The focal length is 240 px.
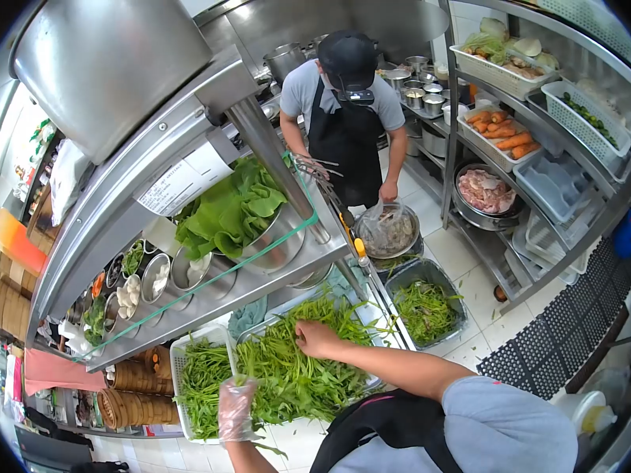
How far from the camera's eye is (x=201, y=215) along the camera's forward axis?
0.316 metres

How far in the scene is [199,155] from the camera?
22.0 centimetres

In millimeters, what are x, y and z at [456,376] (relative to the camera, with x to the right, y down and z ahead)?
(254, 253, 331)

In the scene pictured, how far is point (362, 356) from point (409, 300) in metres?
0.828

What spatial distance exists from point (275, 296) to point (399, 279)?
0.662 m

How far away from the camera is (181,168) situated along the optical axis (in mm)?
221

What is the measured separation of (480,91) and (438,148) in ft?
1.515

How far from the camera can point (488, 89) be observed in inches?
27.24

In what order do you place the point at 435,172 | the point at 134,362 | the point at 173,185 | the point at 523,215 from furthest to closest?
1. the point at 435,172
2. the point at 523,215
3. the point at 134,362
4. the point at 173,185

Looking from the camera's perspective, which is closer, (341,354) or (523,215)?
(341,354)

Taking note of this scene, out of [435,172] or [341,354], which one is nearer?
[341,354]

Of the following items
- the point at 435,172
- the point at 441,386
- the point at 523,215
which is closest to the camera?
the point at 441,386

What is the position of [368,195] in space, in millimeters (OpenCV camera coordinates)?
(323, -255, 1460)

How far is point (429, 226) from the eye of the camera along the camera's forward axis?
5.520ft

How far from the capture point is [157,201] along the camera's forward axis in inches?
9.30

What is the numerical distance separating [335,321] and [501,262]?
42.83 inches

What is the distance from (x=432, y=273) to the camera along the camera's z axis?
1.070 metres

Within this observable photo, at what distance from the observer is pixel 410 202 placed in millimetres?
1780

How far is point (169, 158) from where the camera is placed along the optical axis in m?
0.200

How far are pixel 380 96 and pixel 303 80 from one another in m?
0.296

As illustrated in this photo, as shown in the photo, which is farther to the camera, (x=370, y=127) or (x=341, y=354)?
(x=370, y=127)

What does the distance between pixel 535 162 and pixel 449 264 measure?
3.236 feet

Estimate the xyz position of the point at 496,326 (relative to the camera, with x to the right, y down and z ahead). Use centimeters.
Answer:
(114.6, 56.5, 114.5)
